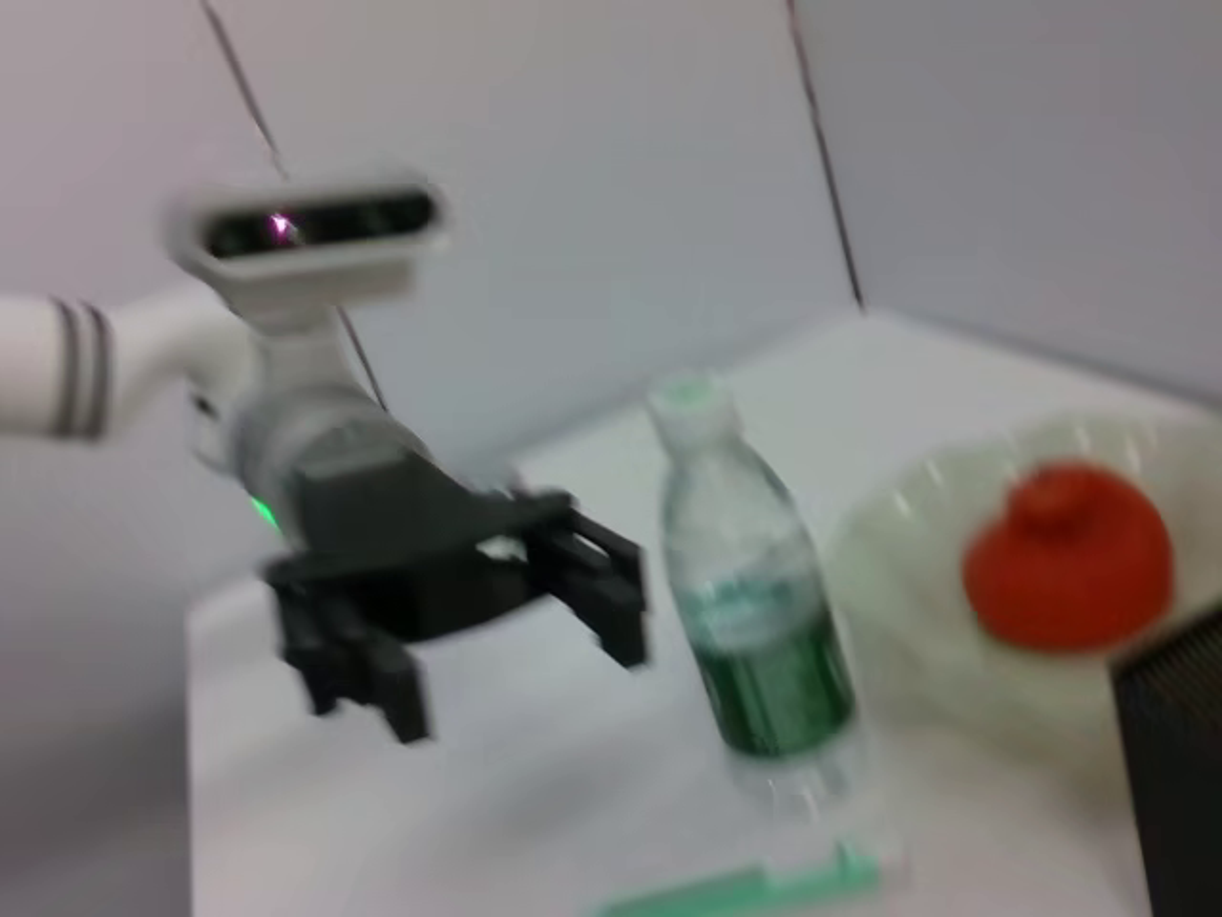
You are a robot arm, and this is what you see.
I'm about to grab the bottle at (x=736, y=539). How wide is it? Answer in cm.
5.7
Looking at this picture, how long is the bottle at (x=736, y=539)? Answer in cm.
18.7
